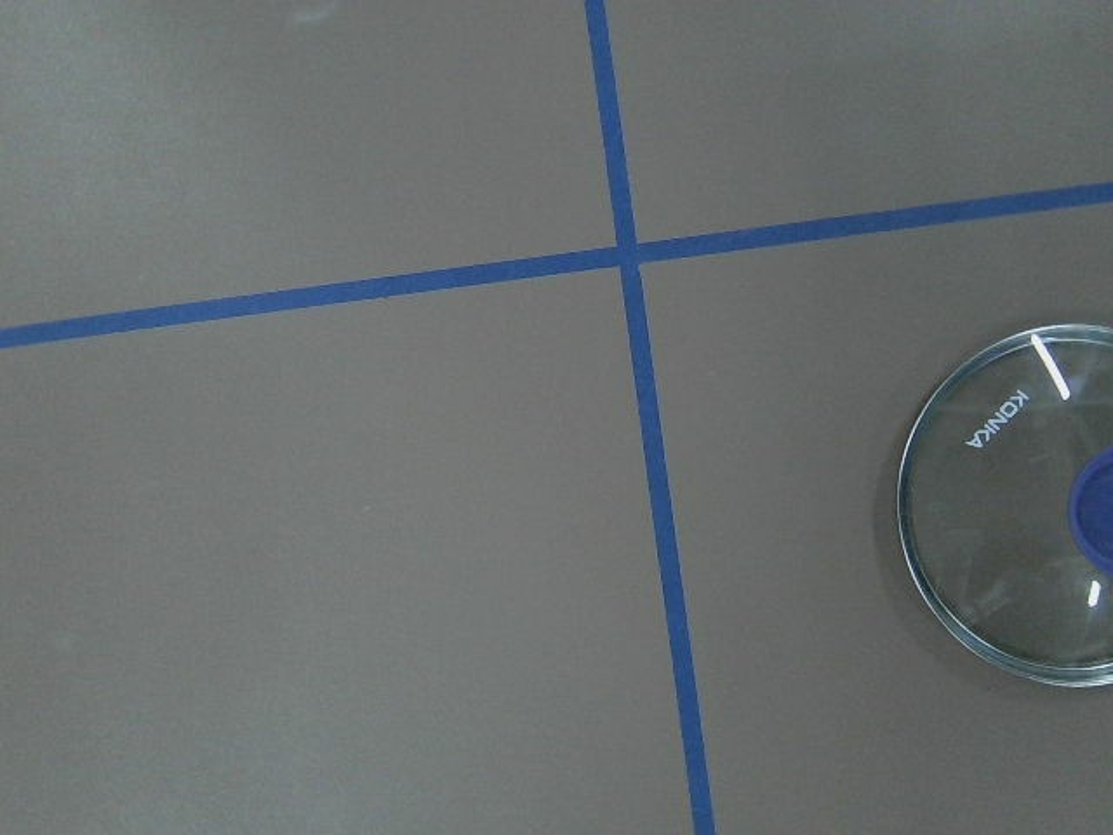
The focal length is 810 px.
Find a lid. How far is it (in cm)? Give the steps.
Position in the image: (1018, 524)
Opposite edges: (1004, 338), (1004, 668)
Size in pixels = 668 - 338 = 330 px
Real size ~ 16.2 cm
Depth = focal length * real size / size in pixels = 810 * 16.2 / 330 = 39.8 cm
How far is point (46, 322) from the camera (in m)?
0.418
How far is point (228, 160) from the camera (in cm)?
41.8
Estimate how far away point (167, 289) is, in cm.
41.7
